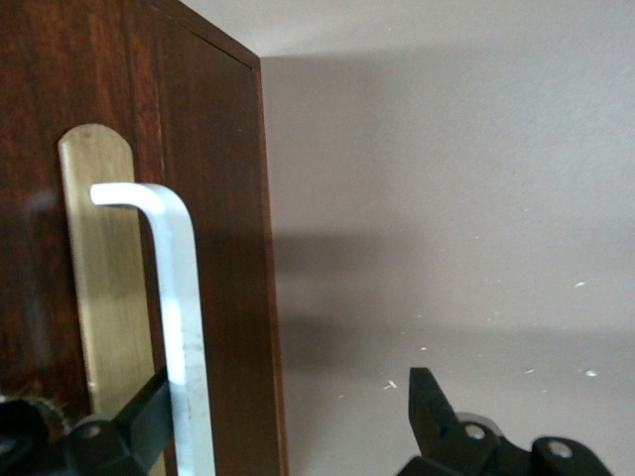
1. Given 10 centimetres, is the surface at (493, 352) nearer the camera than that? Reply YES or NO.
NO
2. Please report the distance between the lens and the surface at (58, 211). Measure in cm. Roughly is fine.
roughly 13 centimetres
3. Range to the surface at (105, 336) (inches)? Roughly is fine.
roughly 5 inches
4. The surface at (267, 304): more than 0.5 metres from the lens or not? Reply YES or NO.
NO
